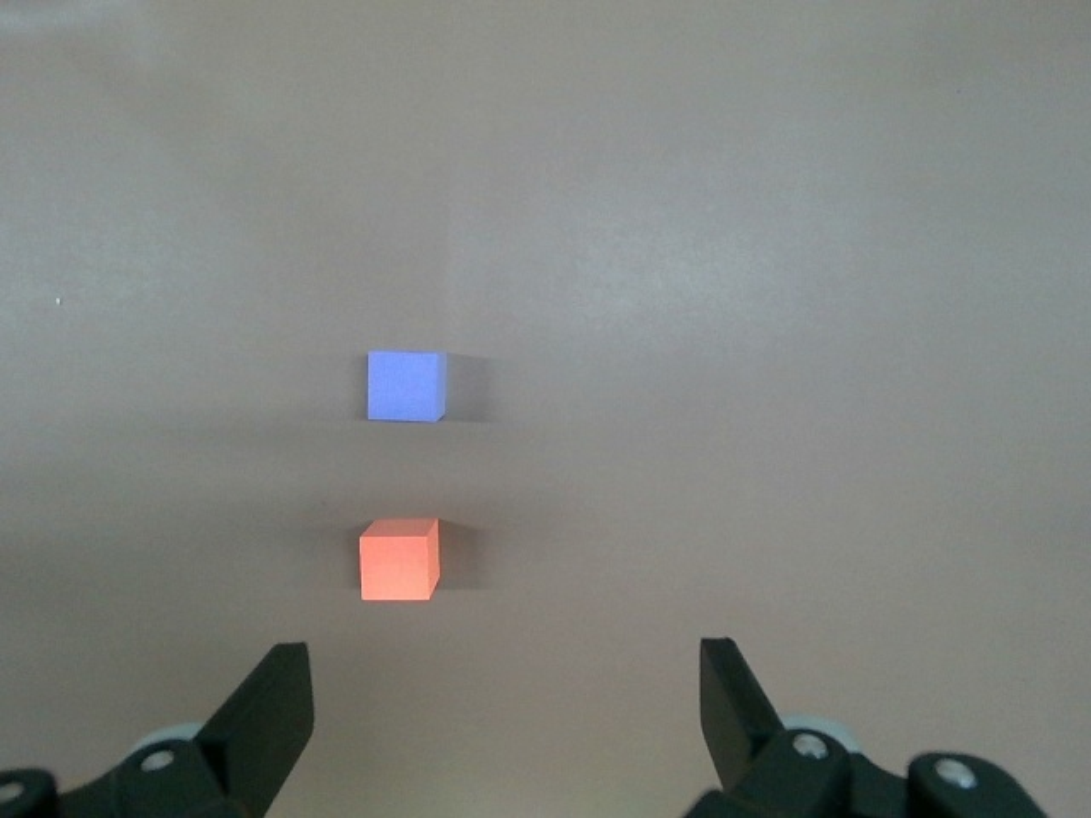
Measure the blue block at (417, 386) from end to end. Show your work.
True size: about 6.7 cm
Edges: (369, 386), (445, 386)
Apparent size = 445 - 369 = 76 px
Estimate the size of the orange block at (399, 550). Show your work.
True size: about 7.6 cm
Edges: (399, 518), (399, 599)
Apparent size = 599 - 518 = 81 px
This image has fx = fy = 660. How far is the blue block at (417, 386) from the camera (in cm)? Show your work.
Distance = focal length * true size / apparent size = 660 * 6.7 / 76 = 58.2 cm
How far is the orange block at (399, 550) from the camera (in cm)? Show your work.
Distance = focal length * true size / apparent size = 660 * 7.6 / 81 = 61.9 cm
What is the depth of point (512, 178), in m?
0.614
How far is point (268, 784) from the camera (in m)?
0.124
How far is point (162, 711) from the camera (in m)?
0.683
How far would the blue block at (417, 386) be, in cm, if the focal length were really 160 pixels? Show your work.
Distance = focal length * true size / apparent size = 160 * 6.7 / 76 = 14.1 cm
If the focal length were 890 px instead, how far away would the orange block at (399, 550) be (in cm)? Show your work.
Distance = focal length * true size / apparent size = 890 * 7.6 / 81 = 83.5 cm
